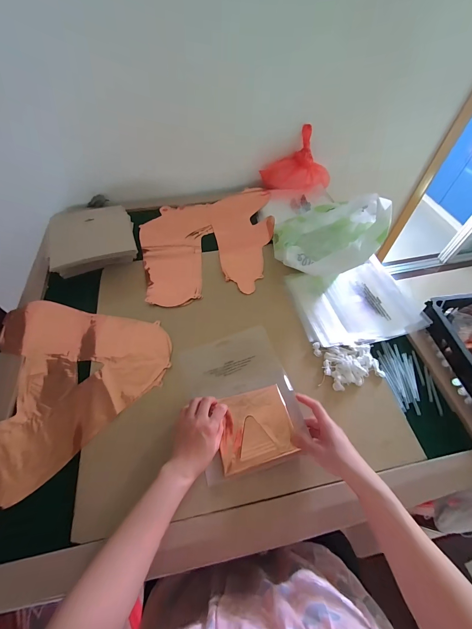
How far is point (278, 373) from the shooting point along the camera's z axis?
549 mm

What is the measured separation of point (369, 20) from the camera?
2.652ft

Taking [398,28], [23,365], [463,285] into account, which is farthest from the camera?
[463,285]

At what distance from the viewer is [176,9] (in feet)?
2.051

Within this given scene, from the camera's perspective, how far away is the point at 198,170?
86.2 centimetres

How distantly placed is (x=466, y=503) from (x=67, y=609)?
2.278 ft

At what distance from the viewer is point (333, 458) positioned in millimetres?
388

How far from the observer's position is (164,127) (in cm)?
75.4

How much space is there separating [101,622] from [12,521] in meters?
0.241

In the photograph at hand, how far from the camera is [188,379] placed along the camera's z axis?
1.782ft

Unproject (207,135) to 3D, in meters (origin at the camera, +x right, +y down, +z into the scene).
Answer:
(-0.086, -0.534, 0.802)

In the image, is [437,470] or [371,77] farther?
[371,77]

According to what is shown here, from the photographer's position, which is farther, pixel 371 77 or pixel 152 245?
pixel 371 77

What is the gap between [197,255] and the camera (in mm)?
759

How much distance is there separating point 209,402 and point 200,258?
1.382 ft

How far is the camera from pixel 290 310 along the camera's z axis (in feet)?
2.105

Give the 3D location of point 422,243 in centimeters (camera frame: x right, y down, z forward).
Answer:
(127.2, -48.6, 182.9)

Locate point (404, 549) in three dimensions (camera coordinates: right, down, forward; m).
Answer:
(0.208, 0.290, 0.331)

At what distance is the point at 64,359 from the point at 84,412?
127 mm

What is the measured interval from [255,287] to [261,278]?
39 millimetres

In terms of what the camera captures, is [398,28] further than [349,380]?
Yes

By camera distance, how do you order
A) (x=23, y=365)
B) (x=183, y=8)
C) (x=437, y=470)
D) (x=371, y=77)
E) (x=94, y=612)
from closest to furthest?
1. (x=94, y=612)
2. (x=437, y=470)
3. (x=23, y=365)
4. (x=183, y=8)
5. (x=371, y=77)

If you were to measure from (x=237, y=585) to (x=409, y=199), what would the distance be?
144.5cm
